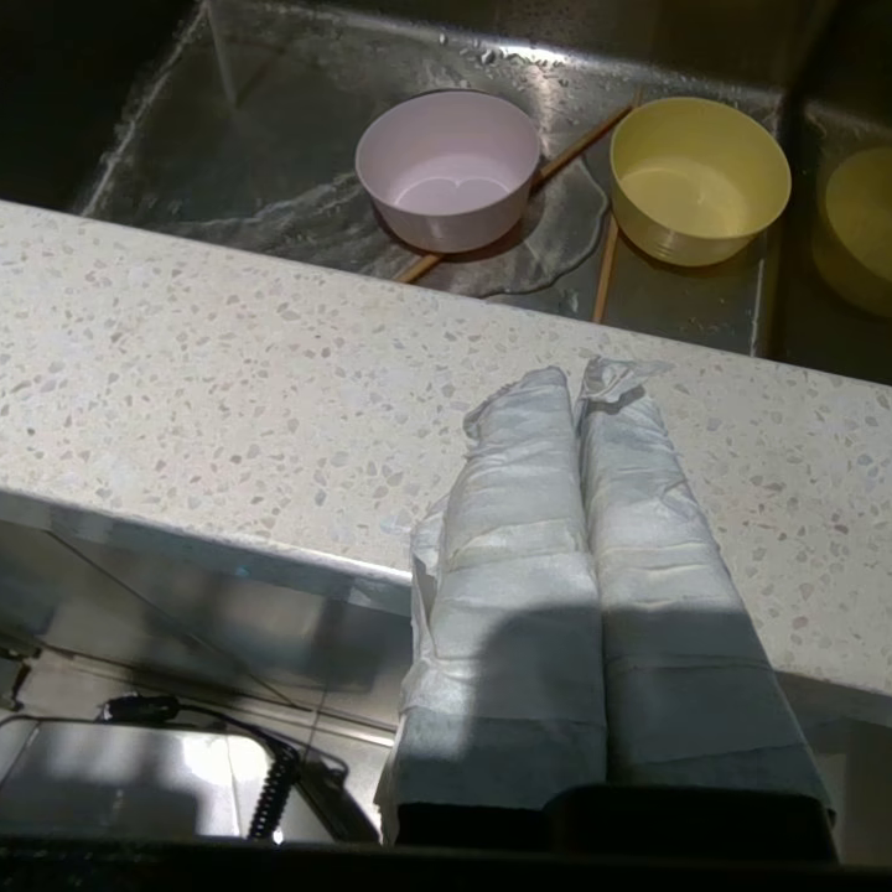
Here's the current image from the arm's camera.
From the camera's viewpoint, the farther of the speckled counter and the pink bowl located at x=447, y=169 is the pink bowl.
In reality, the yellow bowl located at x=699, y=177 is 5 in wide.
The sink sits 22 in from the camera.
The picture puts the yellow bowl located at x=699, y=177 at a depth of 22 in.
